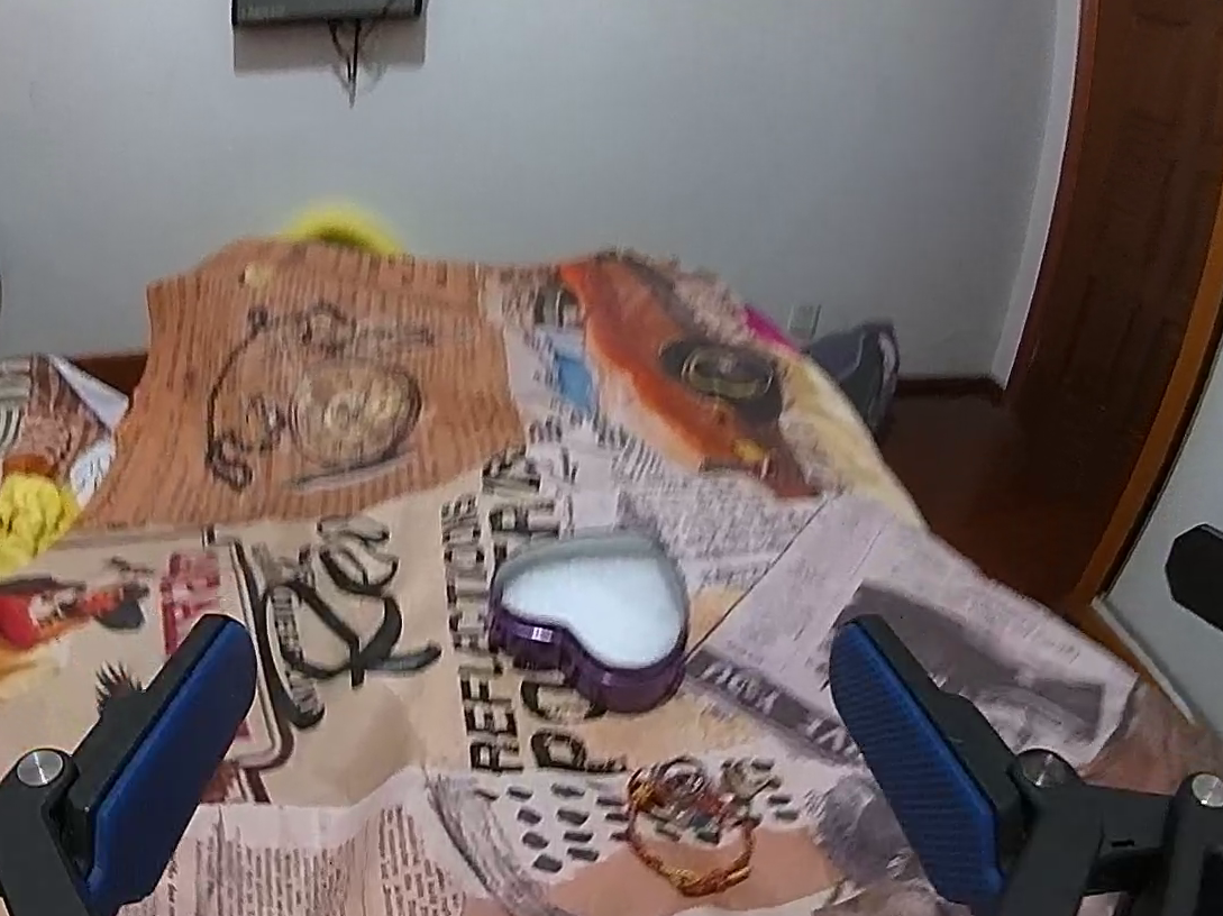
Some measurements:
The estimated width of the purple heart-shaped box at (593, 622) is 9.6cm.
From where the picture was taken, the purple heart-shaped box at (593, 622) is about 32.8cm away.
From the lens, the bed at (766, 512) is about 43.8cm away.
